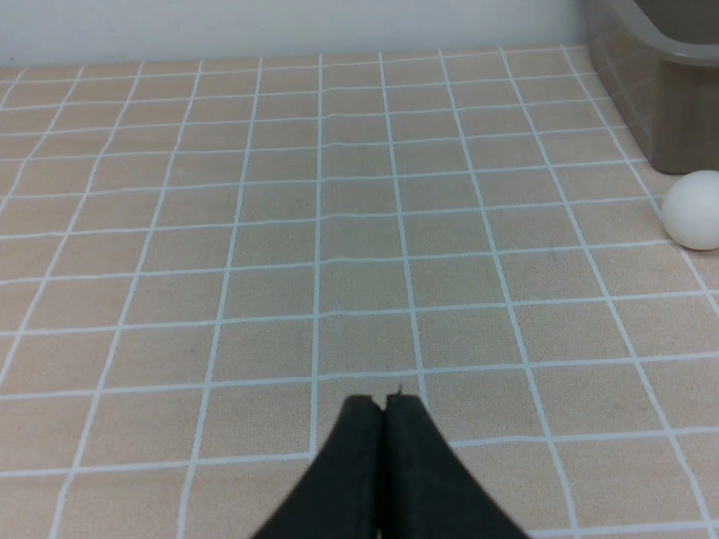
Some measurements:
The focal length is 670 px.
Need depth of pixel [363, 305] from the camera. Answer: 0.332 metres
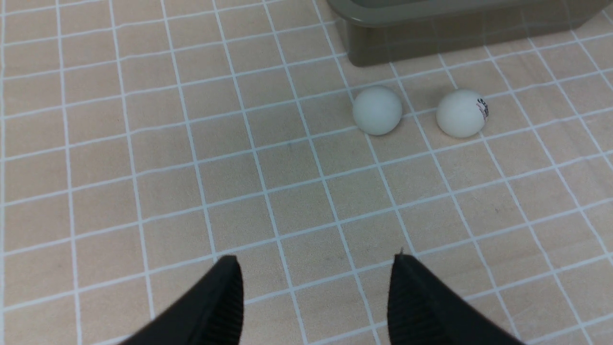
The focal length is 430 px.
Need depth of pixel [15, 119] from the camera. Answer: 0.351 metres
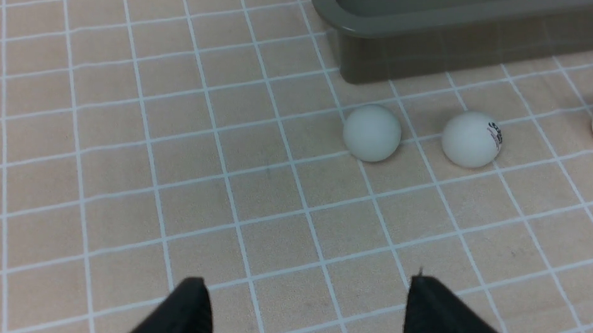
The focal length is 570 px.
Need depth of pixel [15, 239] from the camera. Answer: 0.354 metres
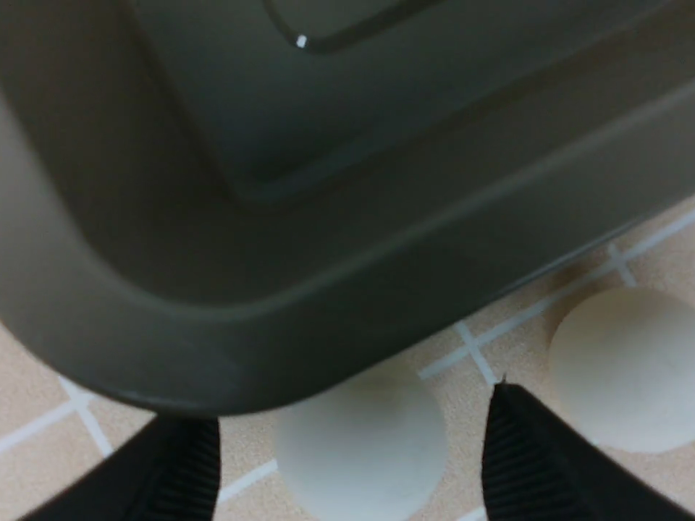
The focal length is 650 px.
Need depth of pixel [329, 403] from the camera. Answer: 0.138 metres
